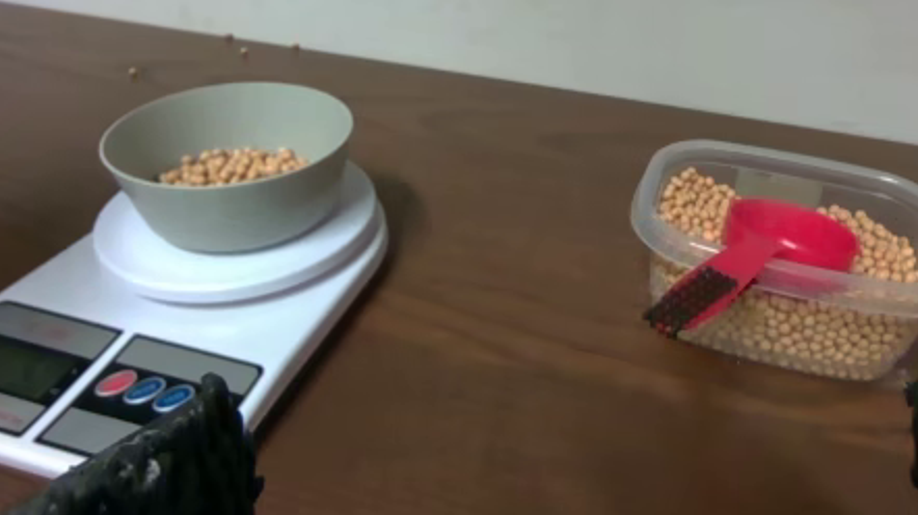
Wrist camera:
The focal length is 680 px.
Query: What's the remaining forward stroke to the scale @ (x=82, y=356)? [m] A rough figure will do.
Result: 0.16
Query: Fingertips to the bowl @ (x=229, y=219): how far? [m] A rough figure will do.
Result: 0.27
Query: In this wrist-cam shot, is the scale right of the fingers? Answer yes or no.
Result: no
